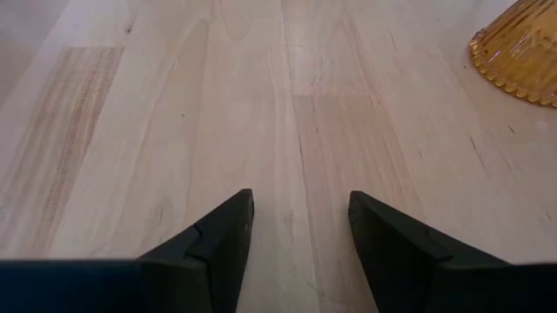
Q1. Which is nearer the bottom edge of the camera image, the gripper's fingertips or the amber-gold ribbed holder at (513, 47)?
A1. The gripper's fingertips are nearer the bottom of the camera image than the amber-gold ribbed holder at (513, 47).

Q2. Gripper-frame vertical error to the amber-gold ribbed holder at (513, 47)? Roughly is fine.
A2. I'd say 6 centimeters up.

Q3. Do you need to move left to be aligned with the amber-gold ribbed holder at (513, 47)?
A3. no

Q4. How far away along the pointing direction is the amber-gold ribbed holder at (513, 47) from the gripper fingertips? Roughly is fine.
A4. 7 centimeters or so.

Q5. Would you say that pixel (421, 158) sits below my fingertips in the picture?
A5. No.

